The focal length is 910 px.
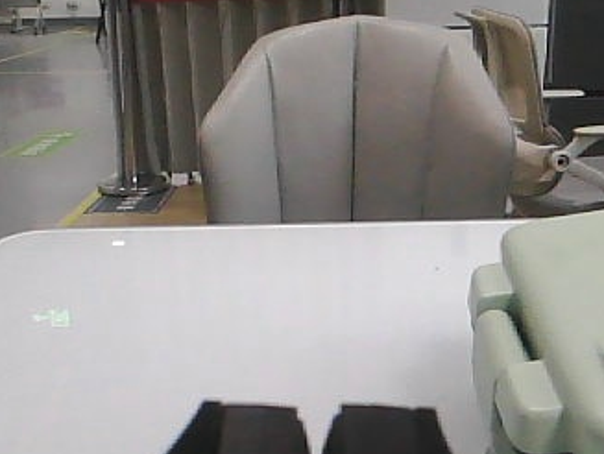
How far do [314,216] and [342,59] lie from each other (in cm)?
22.4

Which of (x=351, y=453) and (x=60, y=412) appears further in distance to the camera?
(x=60, y=412)

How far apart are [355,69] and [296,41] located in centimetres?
9.3

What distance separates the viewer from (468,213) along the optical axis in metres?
1.22

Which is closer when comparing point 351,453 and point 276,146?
point 351,453

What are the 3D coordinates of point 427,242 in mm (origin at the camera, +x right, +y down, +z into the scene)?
(120, 15, 865)

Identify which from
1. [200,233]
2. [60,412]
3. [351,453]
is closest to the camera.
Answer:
[351,453]

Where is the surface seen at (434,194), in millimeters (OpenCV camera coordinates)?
(184, -44, 1256)

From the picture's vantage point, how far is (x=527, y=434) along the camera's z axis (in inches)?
14.97

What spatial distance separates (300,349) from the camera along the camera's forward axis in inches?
25.29

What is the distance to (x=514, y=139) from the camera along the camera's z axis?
1.19m

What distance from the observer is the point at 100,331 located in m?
0.69

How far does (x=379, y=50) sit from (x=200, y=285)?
627 millimetres

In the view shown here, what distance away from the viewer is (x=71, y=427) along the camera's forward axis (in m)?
0.55

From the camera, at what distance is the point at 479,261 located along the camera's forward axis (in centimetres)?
80.7

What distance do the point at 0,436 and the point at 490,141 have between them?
0.81 metres

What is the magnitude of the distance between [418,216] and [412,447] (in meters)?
1.19

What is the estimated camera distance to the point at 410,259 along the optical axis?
2.689ft

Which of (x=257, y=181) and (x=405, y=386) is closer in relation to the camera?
(x=405, y=386)

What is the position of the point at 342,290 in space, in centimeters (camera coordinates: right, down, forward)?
(3.4, 5.3, 75.0)

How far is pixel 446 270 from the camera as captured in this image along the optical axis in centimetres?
79.0

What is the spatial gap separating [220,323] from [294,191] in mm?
621

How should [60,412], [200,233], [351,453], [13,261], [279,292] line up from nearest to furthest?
[351,453] → [60,412] → [279,292] → [13,261] → [200,233]
